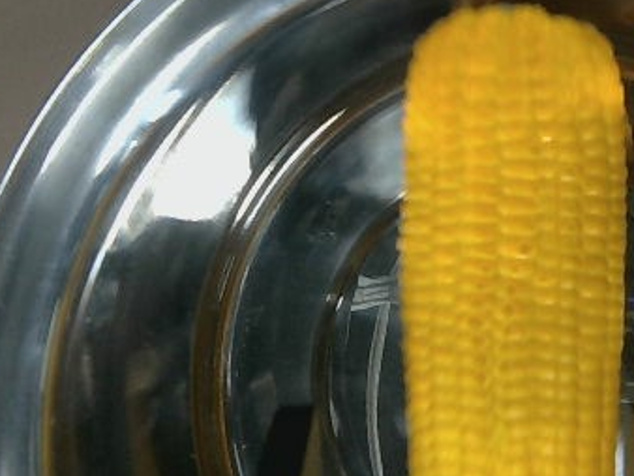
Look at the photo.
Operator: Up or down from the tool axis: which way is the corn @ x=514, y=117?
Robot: up
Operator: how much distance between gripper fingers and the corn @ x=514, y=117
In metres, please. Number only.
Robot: 0.075
